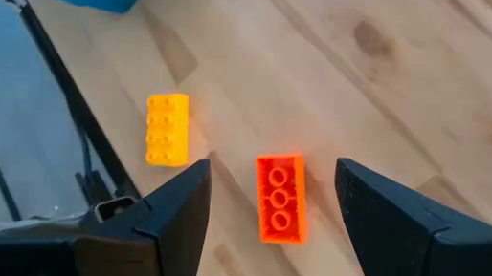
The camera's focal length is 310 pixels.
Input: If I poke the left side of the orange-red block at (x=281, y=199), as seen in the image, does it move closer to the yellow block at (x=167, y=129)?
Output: no
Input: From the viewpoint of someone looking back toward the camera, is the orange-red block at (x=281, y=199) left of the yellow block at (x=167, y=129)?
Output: yes
